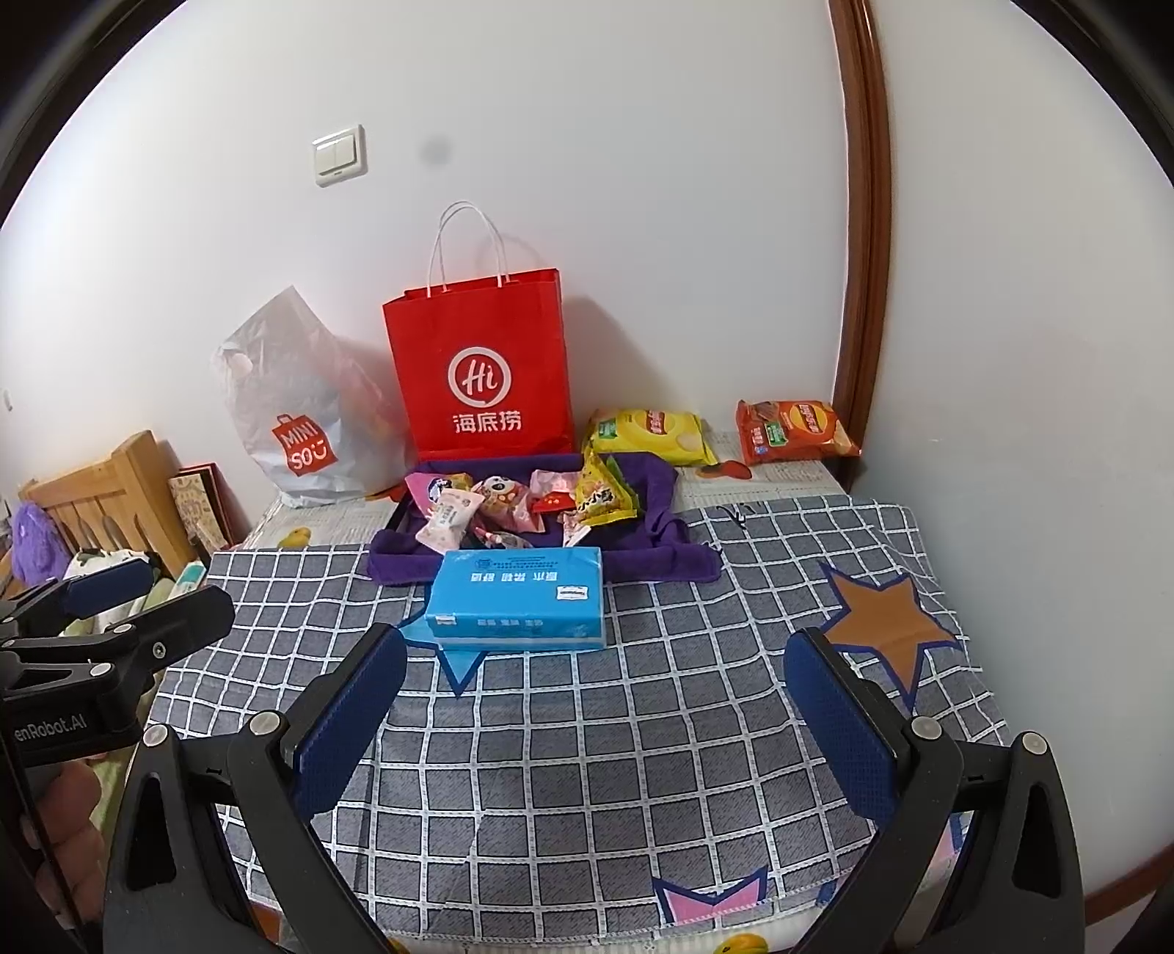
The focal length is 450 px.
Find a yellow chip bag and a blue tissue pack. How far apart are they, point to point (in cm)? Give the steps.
Yellow chip bag: at (670, 435), depth ≈ 63.8 cm
Blue tissue pack: at (515, 601), depth ≈ 37.1 cm
Offset across the image ≈ 24.8 cm
Depth offset = 63.8 - 37.1 = 26.7 cm
Straight-line distance = √(offset across the image² + depth offset²) = √(24.8² + 26.7²) = 36.4 cm
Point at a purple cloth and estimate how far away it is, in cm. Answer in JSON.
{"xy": [650, 548], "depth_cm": 48.7}
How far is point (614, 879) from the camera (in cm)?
22.5
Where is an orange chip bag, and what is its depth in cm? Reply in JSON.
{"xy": [772, 428], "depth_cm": 64.5}
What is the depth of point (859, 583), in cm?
43.0
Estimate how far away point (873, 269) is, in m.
0.537
